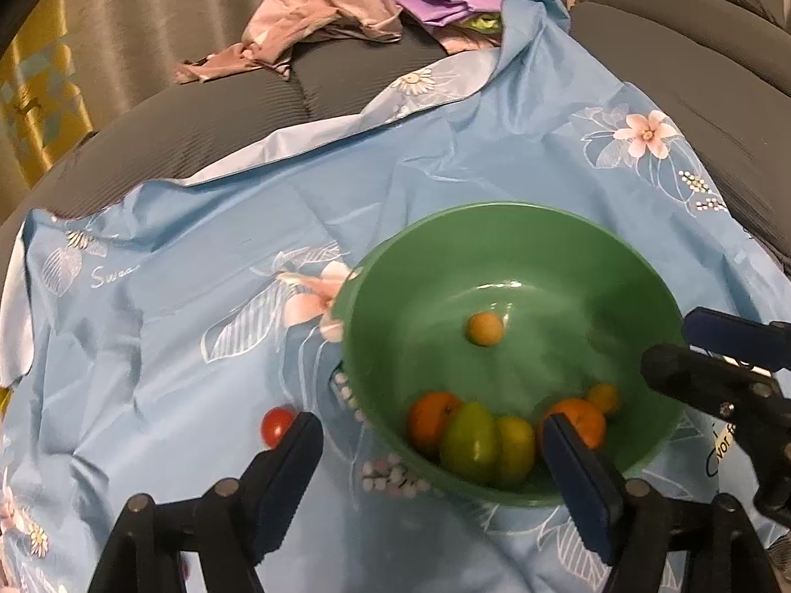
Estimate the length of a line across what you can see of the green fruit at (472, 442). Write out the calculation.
Actual size ≈ 3.1 cm
Endpoints: (442, 434), (499, 449)
Apparent size = √((499 - 442)² + (449 - 434)²) = 59 px
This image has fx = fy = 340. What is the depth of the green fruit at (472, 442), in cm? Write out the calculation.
Distance = focal length × actual size / apparent size = 340 × 3.1 / 59 = 17.9 cm
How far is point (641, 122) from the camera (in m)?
0.431
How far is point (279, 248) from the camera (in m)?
0.332
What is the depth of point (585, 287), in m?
0.259
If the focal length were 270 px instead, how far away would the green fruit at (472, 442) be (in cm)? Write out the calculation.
Distance = focal length × actual size / apparent size = 270 × 3.1 / 59 = 14.2 cm
